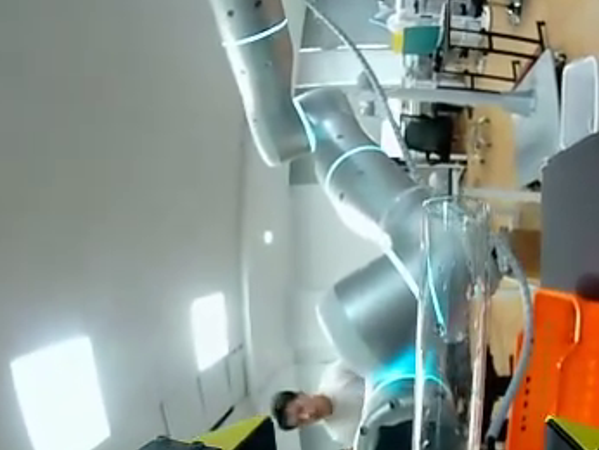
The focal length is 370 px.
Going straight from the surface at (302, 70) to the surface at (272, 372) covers 4.67 meters.
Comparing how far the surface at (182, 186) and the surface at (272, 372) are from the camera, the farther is the surface at (272, 372).
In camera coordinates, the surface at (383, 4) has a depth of 4.78 meters.
